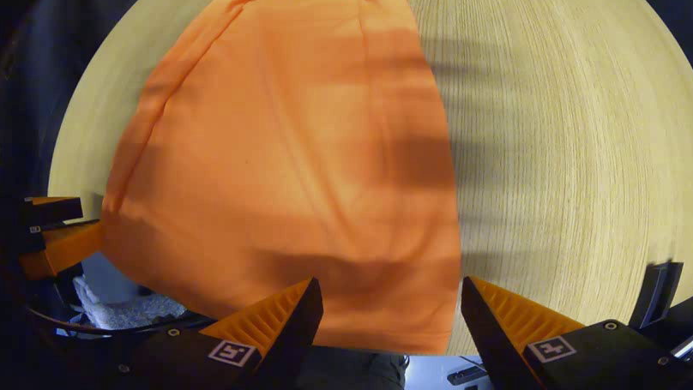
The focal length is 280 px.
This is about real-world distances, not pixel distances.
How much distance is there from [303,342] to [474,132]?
18.1 cm

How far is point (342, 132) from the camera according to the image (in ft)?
0.574

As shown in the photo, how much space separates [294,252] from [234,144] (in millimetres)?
94

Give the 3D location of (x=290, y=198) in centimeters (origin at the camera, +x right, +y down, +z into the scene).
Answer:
(-3.6, 0.3, 17.3)

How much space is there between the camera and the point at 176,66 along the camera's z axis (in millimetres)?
192

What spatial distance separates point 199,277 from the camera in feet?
0.565

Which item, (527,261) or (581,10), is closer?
(527,261)

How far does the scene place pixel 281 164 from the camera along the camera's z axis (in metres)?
0.176

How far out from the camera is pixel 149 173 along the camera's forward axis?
18.7 cm

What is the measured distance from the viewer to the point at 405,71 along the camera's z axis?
17.6 centimetres

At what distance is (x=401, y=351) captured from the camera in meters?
0.150

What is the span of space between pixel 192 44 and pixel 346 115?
18.1 centimetres

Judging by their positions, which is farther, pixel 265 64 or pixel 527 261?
pixel 265 64

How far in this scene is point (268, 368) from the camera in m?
0.075

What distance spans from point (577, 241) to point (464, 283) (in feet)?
0.326

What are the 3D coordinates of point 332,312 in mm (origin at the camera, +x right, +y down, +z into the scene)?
(-11, 83, 159)

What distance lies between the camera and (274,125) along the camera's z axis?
18.0 cm

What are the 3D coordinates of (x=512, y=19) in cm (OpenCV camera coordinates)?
(15.8, -19.5, 18.2)

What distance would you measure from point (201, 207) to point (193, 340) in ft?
0.409

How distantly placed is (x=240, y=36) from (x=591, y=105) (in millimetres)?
323

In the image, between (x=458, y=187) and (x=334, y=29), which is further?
(x=334, y=29)
